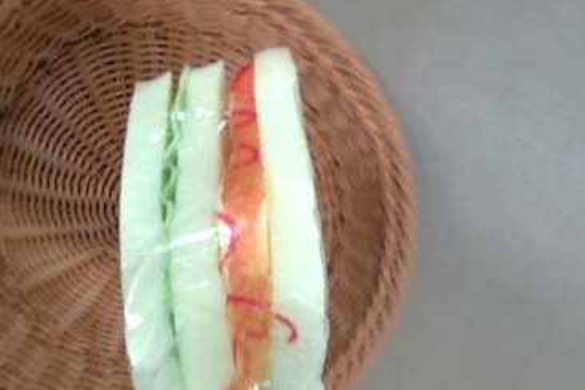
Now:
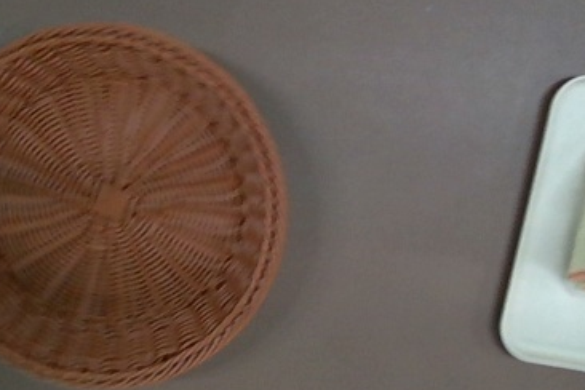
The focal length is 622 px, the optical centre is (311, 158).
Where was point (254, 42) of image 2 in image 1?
[434, 78]
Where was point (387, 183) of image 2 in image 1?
[513, 320]
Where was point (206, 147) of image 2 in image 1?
hidden
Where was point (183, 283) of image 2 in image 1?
hidden
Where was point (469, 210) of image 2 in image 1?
out of view
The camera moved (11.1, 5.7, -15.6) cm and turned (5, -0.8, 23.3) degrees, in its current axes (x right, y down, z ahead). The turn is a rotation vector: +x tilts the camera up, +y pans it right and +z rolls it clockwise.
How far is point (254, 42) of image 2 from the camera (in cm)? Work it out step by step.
Same point in image 1: (434, 78)
Lens distortion: small
Corrected for the turn = (434, 78) rotated by (-5, 0.8, -23.3) degrees = (411, 88)
Shift in x = 411 - 254 = 157 px
Pixels from centre = 411 - 311 = 100 px
Depth = (focal length · move right - pixels from centre · move ahead) / shift = (622 · 11.1 - 100 · (-15.6)) / 157 = (6904.2 - (-1560)) / 157 = 8464.2 / 157 = 53.9 cm
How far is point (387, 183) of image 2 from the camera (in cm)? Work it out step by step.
Same point in image 1: (513, 320)
Lens distortion: small
Corrected for the turn = (513, 320) rotated by (-5, 0.8, -23.3) degrees = (587, 280)
Shift in x = 587 - 387 = 200 px
Pixels from centre = 587 - 311 = 276 px
Depth = (focal length · move right - pixels from centre · move ahead) / shift = (622 · 11.1 - 276 · (-15.6)) / 200 = (6904.2 - (-4305.6)) / 200 = 11209.8 / 200 = 56.0 cm
